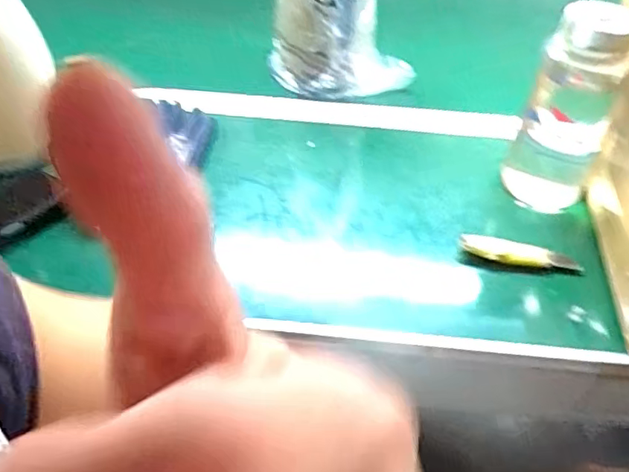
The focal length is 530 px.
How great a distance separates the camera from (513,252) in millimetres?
513

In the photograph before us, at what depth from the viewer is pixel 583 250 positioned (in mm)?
546

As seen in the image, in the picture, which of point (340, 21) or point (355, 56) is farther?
point (355, 56)

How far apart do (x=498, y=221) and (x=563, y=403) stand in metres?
0.205

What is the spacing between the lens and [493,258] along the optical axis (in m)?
0.517

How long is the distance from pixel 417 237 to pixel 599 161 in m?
0.203

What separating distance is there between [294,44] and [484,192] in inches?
12.87

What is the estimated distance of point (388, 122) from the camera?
686 mm

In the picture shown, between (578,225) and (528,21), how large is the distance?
61.3cm

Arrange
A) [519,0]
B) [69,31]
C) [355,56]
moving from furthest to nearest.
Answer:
1. [69,31]
2. [519,0]
3. [355,56]

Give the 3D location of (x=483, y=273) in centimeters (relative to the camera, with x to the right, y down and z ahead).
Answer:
(16.7, 3.7, 52.9)

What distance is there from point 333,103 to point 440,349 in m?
0.372

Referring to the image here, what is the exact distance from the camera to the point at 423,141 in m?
0.654

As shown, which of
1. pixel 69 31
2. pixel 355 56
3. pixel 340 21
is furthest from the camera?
pixel 69 31

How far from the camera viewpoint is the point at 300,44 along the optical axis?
0.713 metres

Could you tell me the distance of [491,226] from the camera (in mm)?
564

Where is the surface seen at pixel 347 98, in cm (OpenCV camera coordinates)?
(4.4, -18.3, 71.4)

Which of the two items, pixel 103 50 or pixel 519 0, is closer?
pixel 519 0

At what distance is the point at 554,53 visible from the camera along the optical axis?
49.4 cm

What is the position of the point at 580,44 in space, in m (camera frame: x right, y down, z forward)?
(0.237, -0.170, 0.474)

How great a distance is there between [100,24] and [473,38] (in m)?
0.883

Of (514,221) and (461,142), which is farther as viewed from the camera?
(461,142)

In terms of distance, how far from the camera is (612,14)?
45.7 cm
